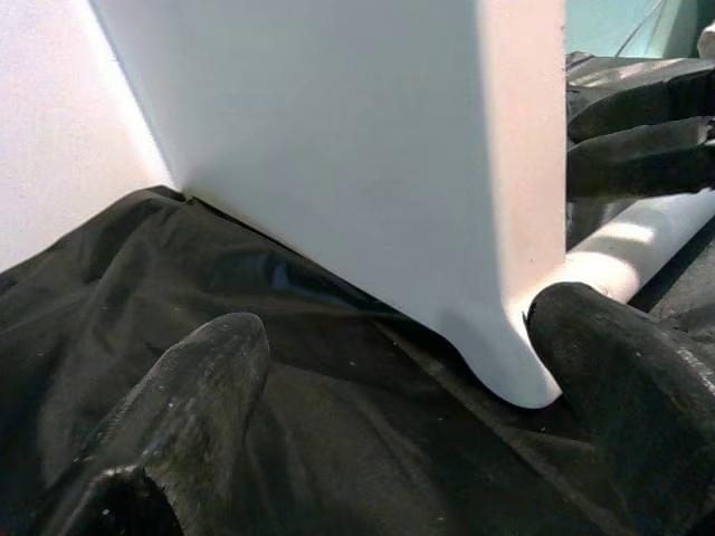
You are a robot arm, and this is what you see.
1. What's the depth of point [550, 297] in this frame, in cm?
approx. 9.5 cm
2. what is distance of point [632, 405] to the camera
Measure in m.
approx. 0.070 m
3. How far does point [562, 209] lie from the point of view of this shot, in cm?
approx. 16.1 cm
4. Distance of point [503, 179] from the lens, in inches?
approx. 5.7 in
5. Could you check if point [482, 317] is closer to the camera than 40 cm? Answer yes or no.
yes
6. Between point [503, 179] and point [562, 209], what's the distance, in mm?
approx. 32 mm
